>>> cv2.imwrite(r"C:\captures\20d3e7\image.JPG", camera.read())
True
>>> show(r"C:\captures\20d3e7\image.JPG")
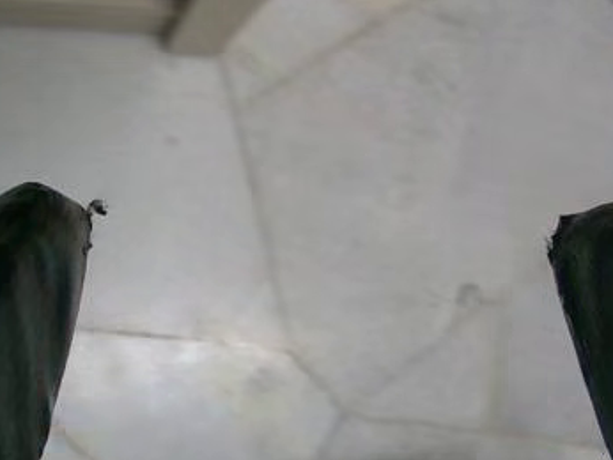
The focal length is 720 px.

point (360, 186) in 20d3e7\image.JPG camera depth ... 67.0 cm.
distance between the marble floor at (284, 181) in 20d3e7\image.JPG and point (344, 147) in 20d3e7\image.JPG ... 6.6 cm.
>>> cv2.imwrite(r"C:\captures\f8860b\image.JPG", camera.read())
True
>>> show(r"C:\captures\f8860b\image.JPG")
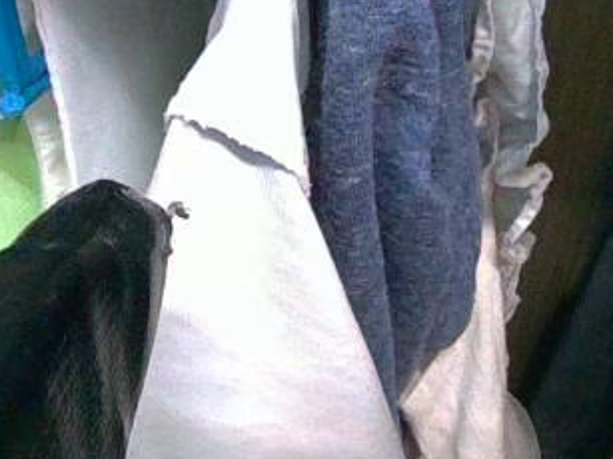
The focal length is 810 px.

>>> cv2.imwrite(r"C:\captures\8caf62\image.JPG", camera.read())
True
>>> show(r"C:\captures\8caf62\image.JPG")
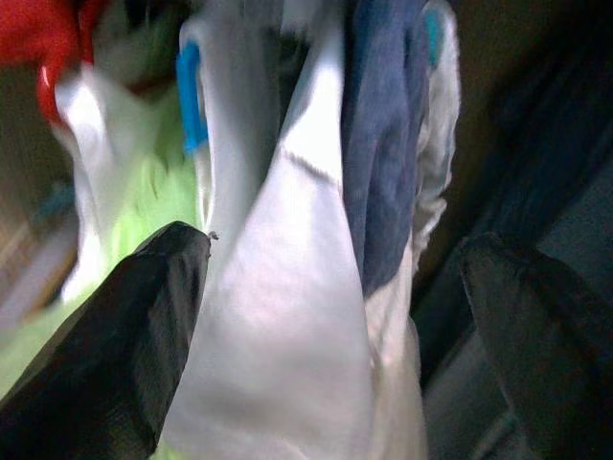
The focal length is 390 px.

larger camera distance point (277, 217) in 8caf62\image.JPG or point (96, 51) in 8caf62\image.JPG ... Point (96, 51) in 8caf62\image.JPG.
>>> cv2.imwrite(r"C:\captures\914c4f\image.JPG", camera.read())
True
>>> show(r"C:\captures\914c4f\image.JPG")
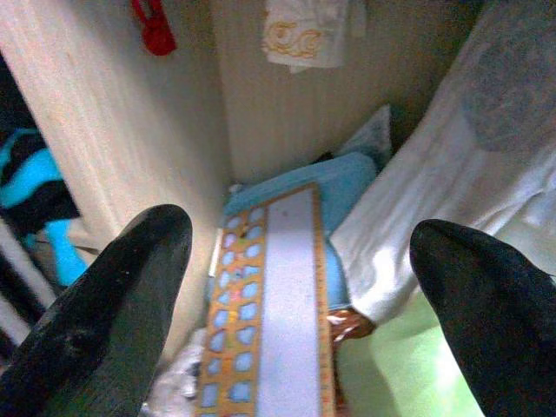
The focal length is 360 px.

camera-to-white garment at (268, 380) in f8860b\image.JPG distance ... 13.3 cm.
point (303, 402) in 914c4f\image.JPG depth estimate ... 39.7 cm.
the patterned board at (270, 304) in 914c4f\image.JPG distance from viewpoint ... 50.4 cm.
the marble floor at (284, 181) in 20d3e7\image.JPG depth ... 64.6 cm.
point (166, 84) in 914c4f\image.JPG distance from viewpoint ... 43.0 cm.
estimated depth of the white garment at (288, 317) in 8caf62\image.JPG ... 13.0 cm.
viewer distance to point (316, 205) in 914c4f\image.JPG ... 56.6 cm.
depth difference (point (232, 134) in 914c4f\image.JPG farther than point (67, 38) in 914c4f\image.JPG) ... 36.7 cm.
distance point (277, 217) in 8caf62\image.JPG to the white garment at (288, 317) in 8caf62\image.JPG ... 3.5 cm.
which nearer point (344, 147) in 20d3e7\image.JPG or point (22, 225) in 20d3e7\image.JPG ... Point (22, 225) in 20d3e7\image.JPG.
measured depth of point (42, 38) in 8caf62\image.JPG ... 15.2 cm.
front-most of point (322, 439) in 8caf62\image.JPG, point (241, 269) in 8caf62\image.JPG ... Point (241, 269) in 8caf62\image.JPG.
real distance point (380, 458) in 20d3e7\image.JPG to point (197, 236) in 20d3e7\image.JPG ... 26.7 cm.
